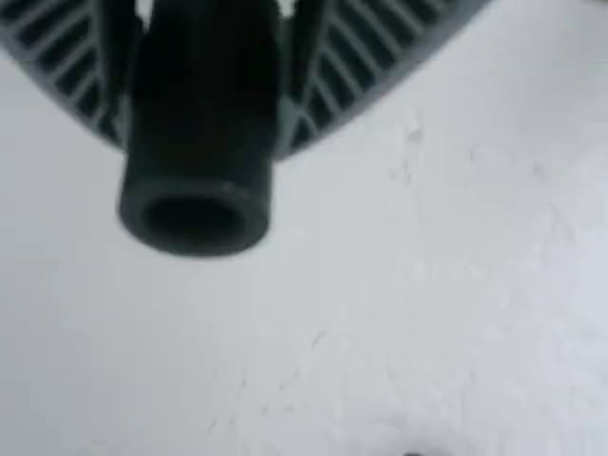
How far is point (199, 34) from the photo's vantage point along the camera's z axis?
6.1 cm

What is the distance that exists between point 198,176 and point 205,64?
0.64 inches

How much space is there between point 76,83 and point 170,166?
0.019 metres

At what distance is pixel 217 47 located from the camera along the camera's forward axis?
0.061m

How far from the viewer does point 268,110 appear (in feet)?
0.206

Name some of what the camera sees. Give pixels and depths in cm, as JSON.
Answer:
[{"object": "black tubular sleeve", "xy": [199, 142], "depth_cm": 5.6}]

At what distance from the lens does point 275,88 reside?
0.064 meters

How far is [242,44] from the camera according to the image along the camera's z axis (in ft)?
0.204

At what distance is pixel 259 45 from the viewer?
64 mm

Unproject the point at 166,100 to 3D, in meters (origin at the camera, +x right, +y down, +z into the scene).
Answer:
(-0.018, -0.016, 0.059)

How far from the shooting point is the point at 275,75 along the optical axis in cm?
6.4

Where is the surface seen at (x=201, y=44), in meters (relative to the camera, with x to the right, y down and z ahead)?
(-0.013, -0.025, 0.060)

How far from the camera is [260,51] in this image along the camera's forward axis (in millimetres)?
64
